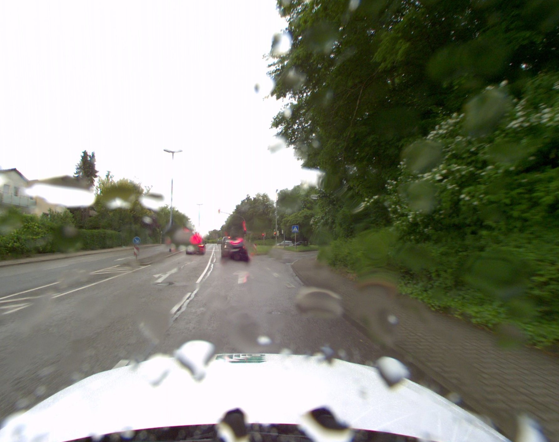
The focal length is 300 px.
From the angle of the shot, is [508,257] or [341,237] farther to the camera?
[341,237]

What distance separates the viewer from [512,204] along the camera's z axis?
18.6 feet

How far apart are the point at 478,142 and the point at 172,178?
92.7 feet

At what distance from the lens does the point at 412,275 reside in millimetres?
8161

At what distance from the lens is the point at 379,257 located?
9449mm

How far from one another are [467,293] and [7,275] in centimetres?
1617

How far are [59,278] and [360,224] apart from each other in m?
13.5

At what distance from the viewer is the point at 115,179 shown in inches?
1750

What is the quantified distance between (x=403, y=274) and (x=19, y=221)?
24723mm

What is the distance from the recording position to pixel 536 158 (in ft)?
18.8

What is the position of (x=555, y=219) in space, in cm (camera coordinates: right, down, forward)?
(425, 1, 547)

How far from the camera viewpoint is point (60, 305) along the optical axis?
6311 millimetres

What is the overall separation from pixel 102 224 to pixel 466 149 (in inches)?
1763

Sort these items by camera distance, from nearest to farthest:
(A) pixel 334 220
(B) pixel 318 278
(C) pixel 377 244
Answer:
1. (C) pixel 377 244
2. (B) pixel 318 278
3. (A) pixel 334 220

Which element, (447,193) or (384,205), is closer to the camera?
(447,193)

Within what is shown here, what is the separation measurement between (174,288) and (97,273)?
19.3 feet

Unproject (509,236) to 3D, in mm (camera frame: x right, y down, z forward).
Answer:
(3750, 283, 5684)

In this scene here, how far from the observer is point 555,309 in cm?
473

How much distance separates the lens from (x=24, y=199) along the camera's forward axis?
34.0 metres

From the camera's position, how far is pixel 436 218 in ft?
23.5

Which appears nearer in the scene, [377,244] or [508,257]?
[508,257]

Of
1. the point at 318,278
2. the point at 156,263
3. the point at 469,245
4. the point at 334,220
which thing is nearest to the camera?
the point at 469,245

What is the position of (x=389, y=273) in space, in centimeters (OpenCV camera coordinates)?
(315, 158, 952)
